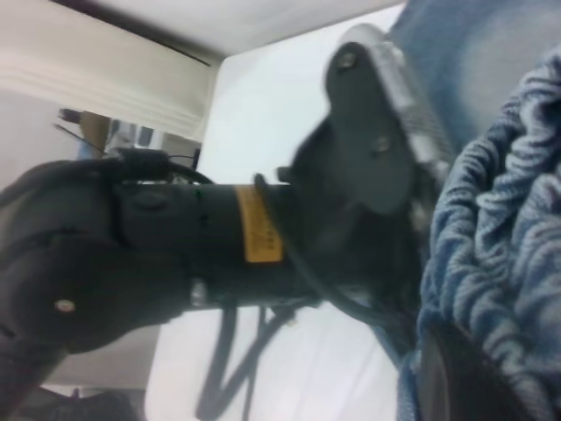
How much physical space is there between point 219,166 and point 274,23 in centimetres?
22.0

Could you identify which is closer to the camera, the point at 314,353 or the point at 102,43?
the point at 314,353

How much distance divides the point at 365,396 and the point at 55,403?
263.8 cm

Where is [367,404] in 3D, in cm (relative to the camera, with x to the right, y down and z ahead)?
(7.3, 14.9, 42.4)

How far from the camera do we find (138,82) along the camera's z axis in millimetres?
925

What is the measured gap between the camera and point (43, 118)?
2840 millimetres

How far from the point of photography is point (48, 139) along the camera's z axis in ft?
9.509

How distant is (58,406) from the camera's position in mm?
2640

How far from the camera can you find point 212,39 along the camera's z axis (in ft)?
3.011

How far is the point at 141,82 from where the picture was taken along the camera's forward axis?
0.928 meters

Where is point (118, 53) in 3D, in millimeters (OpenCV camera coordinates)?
(-264, -275, 905)

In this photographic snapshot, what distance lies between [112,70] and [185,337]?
1.505 ft

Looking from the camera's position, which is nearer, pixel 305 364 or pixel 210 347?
pixel 305 364

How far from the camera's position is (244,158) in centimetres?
72.6

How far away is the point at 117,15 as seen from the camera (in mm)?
925

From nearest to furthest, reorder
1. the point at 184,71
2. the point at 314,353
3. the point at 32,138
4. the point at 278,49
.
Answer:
1. the point at 314,353
2. the point at 278,49
3. the point at 184,71
4. the point at 32,138

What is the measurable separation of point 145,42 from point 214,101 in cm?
17.4

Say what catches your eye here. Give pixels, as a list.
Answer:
- waistband [500,202]
